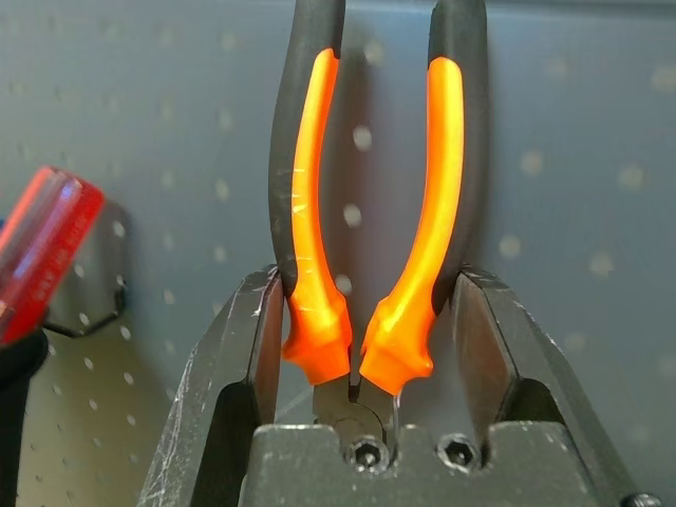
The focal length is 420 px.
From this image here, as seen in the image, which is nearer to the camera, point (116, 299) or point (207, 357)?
point (207, 357)

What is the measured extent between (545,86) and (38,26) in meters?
0.186

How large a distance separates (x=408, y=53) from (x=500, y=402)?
3.85 inches

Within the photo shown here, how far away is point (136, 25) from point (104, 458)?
0.216 metres

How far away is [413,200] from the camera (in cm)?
13.4

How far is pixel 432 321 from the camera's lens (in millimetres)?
123

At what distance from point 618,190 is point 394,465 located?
0.322 ft

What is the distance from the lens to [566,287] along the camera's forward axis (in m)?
0.125

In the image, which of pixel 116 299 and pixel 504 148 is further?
pixel 116 299

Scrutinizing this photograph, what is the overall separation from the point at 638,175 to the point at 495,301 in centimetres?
5.2

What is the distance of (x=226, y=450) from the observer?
0.275 feet

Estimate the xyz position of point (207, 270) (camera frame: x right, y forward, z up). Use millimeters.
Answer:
(-50, 168, -8)

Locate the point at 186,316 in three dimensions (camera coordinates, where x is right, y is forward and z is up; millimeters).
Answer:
(-62, 178, -28)

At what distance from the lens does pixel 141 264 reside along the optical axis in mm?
179

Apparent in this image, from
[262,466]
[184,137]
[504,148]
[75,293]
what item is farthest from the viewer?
[75,293]

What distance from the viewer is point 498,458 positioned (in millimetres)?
65

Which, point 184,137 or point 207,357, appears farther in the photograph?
point 184,137

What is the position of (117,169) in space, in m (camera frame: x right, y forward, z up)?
(-0.088, 0.170, 0.033)

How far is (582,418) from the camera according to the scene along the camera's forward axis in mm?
78

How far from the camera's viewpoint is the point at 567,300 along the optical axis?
0.126 metres

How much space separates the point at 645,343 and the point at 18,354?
0.632 feet

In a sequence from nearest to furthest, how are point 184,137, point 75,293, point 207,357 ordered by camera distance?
point 207,357, point 184,137, point 75,293

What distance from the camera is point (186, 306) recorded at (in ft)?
0.580
